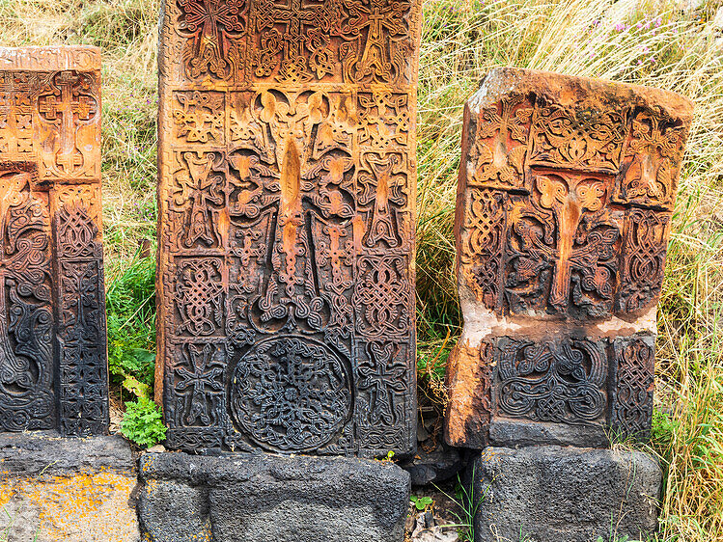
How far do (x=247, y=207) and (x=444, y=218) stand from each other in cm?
113

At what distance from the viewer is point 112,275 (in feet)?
12.1

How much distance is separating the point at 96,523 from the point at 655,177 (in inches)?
83.9

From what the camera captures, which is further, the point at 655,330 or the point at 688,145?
the point at 688,145

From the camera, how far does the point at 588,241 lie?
2.97m

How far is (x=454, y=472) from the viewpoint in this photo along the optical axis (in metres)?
3.15

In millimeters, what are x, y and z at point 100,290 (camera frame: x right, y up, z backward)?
(-837, -64, -2818)

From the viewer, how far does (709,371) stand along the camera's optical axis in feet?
9.92

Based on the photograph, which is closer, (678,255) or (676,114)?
(676,114)

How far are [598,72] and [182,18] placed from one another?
7.37ft

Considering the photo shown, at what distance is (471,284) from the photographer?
2.95 m

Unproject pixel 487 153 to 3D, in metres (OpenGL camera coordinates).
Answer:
(0.41, 0.38, -2.88)

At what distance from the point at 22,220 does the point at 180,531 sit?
1110 millimetres

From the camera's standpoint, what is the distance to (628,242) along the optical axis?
298cm

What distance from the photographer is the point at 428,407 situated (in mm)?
3227

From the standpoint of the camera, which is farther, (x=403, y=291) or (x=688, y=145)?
(x=688, y=145)

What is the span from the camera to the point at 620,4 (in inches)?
179

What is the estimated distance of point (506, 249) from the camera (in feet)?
9.67

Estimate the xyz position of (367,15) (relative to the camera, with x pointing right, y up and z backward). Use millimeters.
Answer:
(17, 779, -2731)

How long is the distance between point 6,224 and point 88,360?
0.50 meters

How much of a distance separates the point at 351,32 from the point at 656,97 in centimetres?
101
